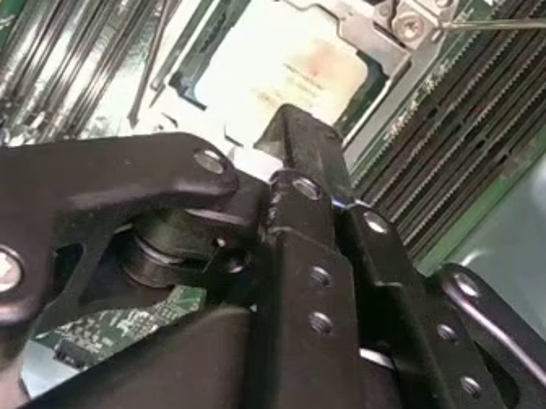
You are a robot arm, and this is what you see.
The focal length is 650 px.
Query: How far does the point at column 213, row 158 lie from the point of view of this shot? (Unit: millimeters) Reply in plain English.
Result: Measured from the camera, the point at column 213, row 158 is 116 millimeters away.
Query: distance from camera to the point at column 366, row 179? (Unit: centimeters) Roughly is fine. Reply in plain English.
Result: Seen from the camera, the point at column 366, row 179 lies at a depth of 22 centimeters.
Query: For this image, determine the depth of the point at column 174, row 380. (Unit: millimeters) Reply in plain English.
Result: The point at column 174, row 380 is at a depth of 73 millimeters.
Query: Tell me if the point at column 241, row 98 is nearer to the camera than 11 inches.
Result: Yep
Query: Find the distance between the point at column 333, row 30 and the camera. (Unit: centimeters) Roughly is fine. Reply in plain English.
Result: The point at column 333, row 30 sits 19 centimeters from the camera.
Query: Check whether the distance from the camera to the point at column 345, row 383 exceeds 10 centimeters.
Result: Nope
